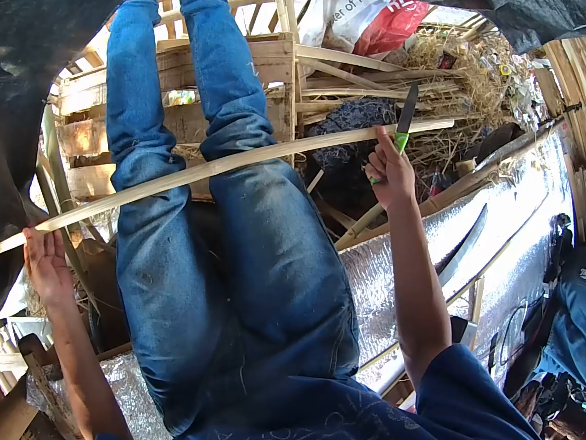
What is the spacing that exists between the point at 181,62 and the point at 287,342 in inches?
21.57

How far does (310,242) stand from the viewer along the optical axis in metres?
0.381

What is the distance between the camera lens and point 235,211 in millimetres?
374

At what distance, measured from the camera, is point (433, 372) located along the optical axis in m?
0.263

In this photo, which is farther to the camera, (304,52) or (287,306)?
(304,52)

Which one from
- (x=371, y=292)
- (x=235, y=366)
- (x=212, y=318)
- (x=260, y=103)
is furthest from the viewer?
(x=371, y=292)

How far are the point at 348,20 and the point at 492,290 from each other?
84.0cm

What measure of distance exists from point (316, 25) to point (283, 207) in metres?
0.628

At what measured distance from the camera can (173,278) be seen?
32.8cm

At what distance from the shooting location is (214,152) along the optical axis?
1.334 ft

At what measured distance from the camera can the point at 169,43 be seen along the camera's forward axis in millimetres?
521

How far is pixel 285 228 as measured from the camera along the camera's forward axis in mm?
370

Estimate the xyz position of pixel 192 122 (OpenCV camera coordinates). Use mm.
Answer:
(-203, -202, 530)

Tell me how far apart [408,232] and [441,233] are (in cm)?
21.5

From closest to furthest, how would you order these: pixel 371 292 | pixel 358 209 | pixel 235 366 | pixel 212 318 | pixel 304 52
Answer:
pixel 235 366, pixel 212 318, pixel 371 292, pixel 304 52, pixel 358 209

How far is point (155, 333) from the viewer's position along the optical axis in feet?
0.997

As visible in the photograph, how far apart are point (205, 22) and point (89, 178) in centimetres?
45.7

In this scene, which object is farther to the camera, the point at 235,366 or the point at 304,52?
the point at 304,52

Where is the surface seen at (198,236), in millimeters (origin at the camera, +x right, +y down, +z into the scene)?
(-138, 23, 395)

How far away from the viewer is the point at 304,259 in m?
0.368

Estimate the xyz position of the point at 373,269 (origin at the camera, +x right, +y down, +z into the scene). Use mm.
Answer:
(152, 91, 510)

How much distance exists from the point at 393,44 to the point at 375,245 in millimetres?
722

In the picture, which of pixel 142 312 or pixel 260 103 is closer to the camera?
pixel 142 312
